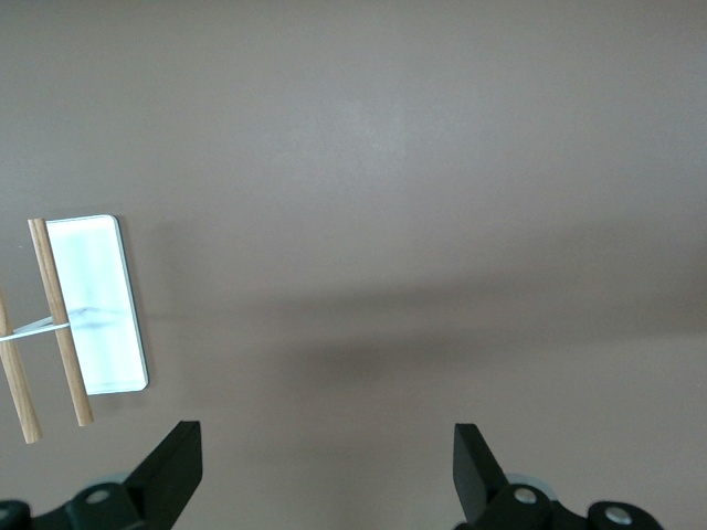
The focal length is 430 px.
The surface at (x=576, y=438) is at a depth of 57.4 centimetres.
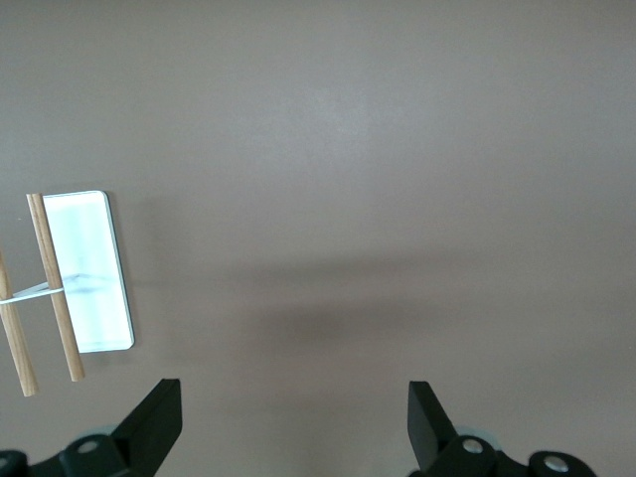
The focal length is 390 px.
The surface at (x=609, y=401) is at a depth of 56.9 centimetres.
